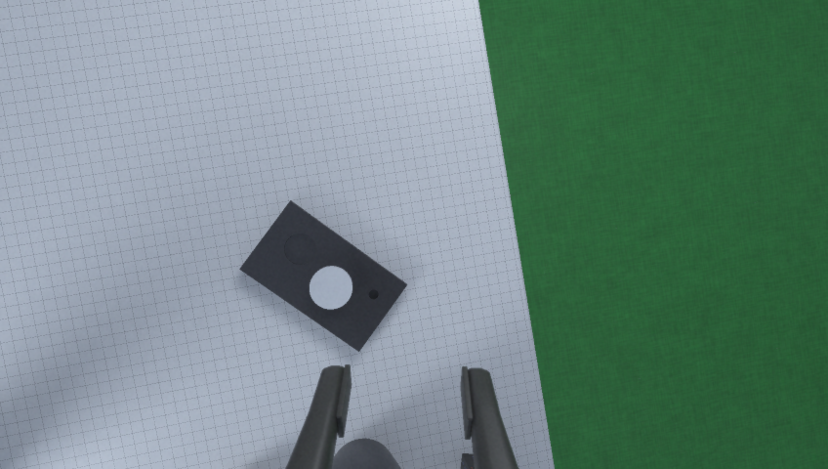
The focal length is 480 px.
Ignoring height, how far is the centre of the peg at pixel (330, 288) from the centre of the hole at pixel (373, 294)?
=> Around 3cm
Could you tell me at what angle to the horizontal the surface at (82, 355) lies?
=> Around 0°
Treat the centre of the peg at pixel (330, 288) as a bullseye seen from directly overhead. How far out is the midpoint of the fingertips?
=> Around 3cm
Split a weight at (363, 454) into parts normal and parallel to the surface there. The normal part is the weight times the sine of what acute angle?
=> Around 9°
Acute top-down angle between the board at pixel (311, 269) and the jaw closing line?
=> Around 35°
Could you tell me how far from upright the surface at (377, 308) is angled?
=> Around 90°
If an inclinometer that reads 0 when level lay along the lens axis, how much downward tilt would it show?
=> Around 83°
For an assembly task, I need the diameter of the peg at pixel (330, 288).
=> Around 3cm
